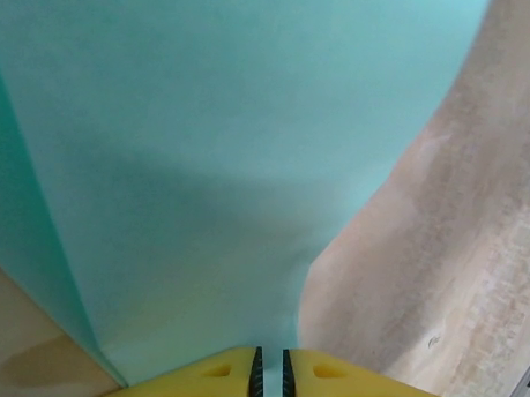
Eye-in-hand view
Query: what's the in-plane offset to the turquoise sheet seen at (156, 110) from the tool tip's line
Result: 1.6 cm to the left; 5.6 cm up
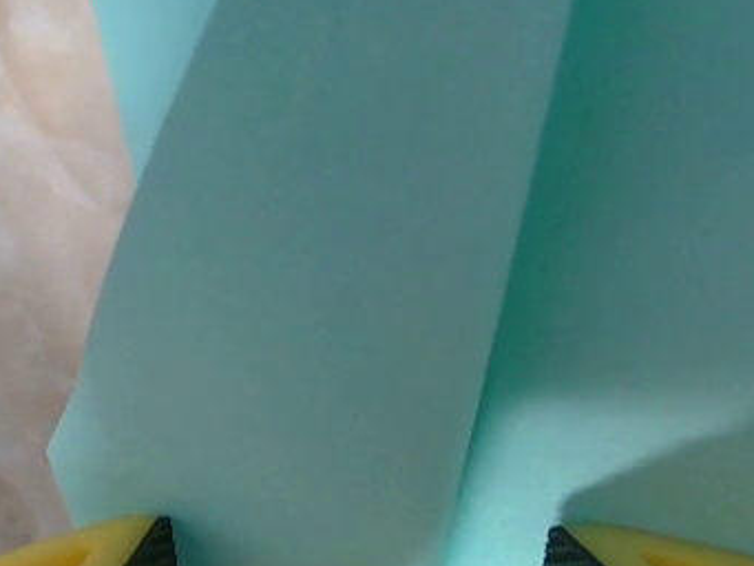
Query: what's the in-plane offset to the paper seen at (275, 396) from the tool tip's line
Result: 1.0 cm to the left; 1.8 cm up
